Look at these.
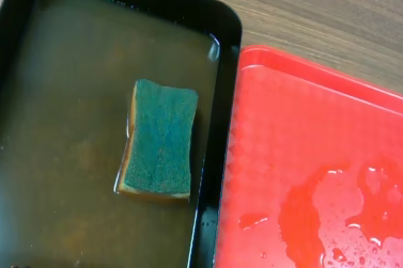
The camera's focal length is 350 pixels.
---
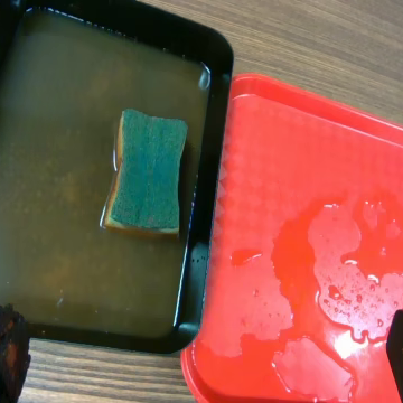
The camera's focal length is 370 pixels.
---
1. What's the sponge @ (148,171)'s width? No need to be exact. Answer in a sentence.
I'd estimate 2 in.
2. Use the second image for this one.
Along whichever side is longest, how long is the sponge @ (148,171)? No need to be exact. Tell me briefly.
Somewhere around 4 in.
